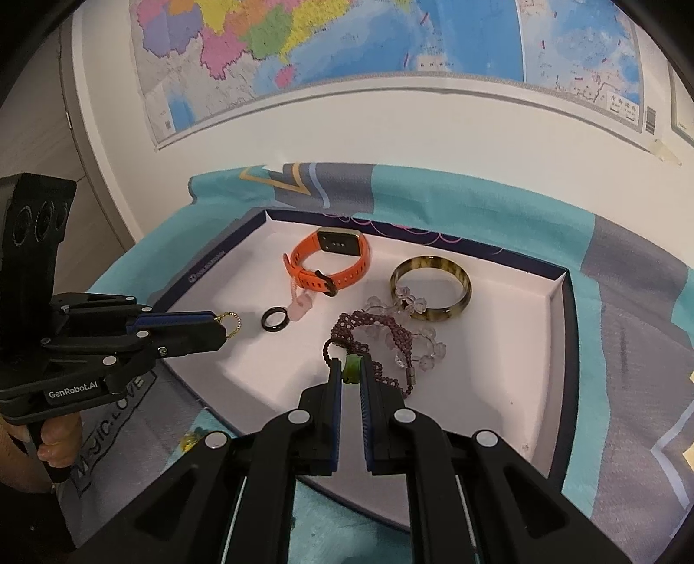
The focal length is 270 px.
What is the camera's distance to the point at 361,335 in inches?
6.55

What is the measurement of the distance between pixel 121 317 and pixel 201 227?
0.267 metres

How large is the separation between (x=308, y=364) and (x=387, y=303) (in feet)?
0.230

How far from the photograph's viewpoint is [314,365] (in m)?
0.163

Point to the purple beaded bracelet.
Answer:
(369, 334)

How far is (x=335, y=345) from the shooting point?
171 mm

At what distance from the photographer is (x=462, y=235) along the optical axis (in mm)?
260

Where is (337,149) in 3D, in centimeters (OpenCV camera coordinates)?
(-1.4, -18.8, 29.5)

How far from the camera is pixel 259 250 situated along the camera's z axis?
10.40 inches

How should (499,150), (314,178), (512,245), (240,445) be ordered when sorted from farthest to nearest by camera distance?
(314,178) > (512,245) > (499,150) > (240,445)

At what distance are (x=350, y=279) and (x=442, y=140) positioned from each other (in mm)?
179

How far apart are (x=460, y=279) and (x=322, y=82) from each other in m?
0.269

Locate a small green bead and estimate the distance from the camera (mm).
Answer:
(350,368), 126 mm

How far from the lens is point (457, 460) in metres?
0.063

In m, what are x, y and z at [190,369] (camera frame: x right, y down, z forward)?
(-0.119, 0.053, 0.171)

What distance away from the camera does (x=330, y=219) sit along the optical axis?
23.6 centimetres

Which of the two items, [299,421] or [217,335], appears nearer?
[299,421]

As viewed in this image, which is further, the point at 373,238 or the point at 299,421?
the point at 373,238

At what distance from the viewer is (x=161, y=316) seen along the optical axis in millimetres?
125
